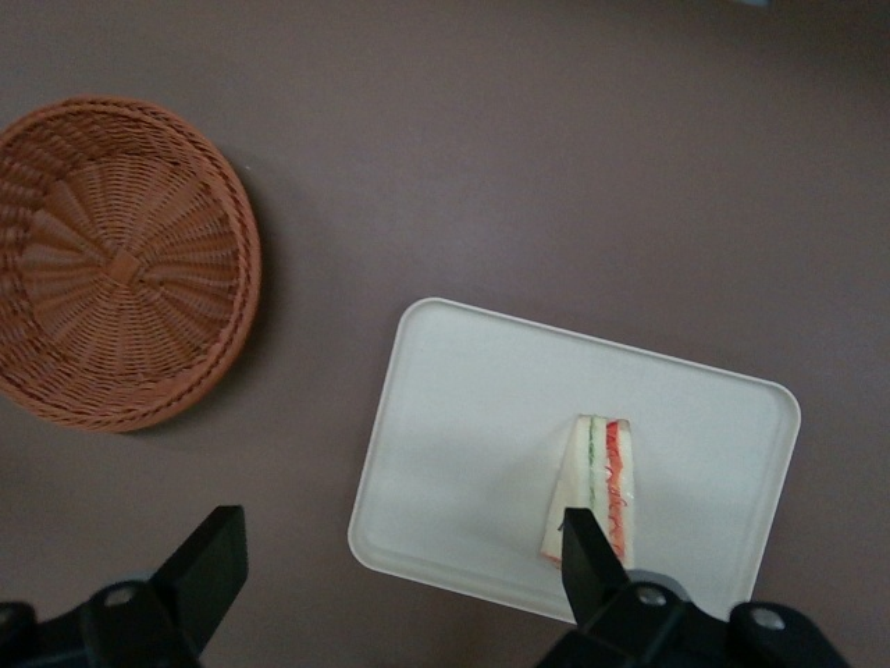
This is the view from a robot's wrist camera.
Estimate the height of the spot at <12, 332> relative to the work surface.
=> About 26 mm.
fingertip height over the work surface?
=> About 348 mm.
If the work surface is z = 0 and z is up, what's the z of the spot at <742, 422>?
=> About 0 mm.
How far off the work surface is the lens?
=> About 509 mm.
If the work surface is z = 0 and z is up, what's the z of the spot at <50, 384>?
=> About 37 mm.
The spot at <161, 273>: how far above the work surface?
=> About 17 mm.
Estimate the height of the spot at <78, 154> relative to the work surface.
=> About 22 mm.
